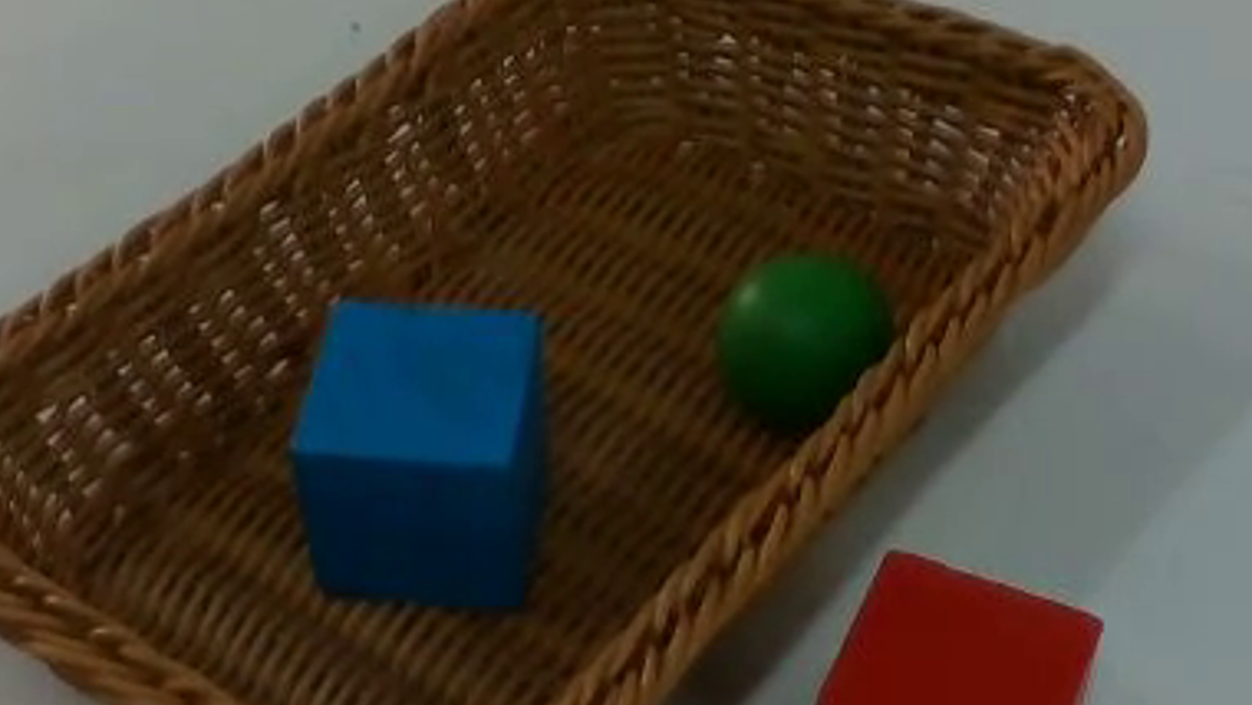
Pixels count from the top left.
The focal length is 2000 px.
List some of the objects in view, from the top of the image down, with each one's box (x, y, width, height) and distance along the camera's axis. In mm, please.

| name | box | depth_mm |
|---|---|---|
| green ball | [718, 254, 175, 181] | 488 |
| blue cube | [290, 300, 257, 309] | 446 |

